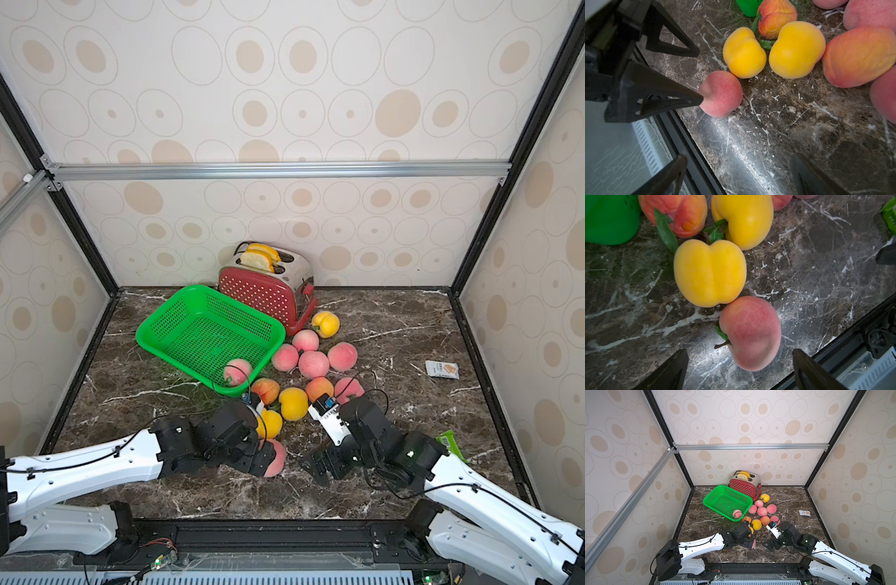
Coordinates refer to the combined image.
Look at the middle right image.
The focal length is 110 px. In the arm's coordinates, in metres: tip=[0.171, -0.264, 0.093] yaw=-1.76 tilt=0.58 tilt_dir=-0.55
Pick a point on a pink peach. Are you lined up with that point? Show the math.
Pink peach: at (750, 333)
Spot straight below the gripper: (735, 346)
Gap right in the picture ≈ 0.014 m
Gap up in the picture ≈ 0.013 m
Picture right, in the arm's axes = (cos(yaw), sin(yaw)) = (cos(-1.76), sin(-1.76)) = (-0.188, -0.982)
Picture up, in the arm's axes = (-sin(yaw), cos(yaw)) = (0.982, -0.188)
Move = gap right × picture right + gap up × picture up = 0.014 × (-0.188, -0.982) + 0.013 × (0.982, -0.188) = (0.010, -0.016) m
Goal = tip + move = (0.171, -0.264) + (0.010, -0.016) = (0.181, -0.280) m
Distance to move = √(0.010² + (-0.016)²) = 0.019 m
Lined up (within 0.02 m)? 0.019 < 0.02, so yes
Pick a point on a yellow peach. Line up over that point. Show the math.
Yellow peach: at (709, 272)
Spot straight below the gripper: (735, 346)
Gap right in the picture ≈ -0.026 m
Gap up in the picture ≈ 0.069 m
Picture right, in the arm's axes = (cos(yaw), sin(yaw)) = (cos(-1.76), sin(-1.76)) = (-0.188, -0.982)
Picture up, in the arm's axes = (-sin(yaw), cos(yaw)) = (0.982, -0.188)
Move = gap right × picture right + gap up × picture up = -0.026 × (-0.188, -0.982) + 0.069 × (0.982, -0.188) = (0.073, 0.013) m
Goal = tip + move = (0.171, -0.264) + (0.073, 0.013) = (0.244, -0.251) m
Distance to move = √(0.073² + 0.013²) = 0.074 m
Lined up to begin with (within 0.02 m)? 0.074 ≥ 0.02, so no
